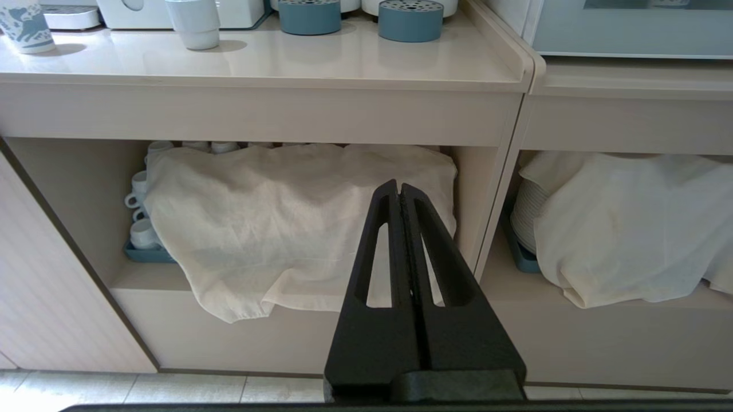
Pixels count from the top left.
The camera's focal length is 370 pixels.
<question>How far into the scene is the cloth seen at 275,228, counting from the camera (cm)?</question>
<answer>83.4</answer>
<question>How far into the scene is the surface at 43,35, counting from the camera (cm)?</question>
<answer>60.1</answer>
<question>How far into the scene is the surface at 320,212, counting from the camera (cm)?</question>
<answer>80.7</answer>
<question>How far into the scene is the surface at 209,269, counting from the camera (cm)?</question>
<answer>85.7</answer>
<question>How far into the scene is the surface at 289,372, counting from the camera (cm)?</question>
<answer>108.0</answer>
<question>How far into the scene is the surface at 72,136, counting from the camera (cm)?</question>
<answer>60.4</answer>
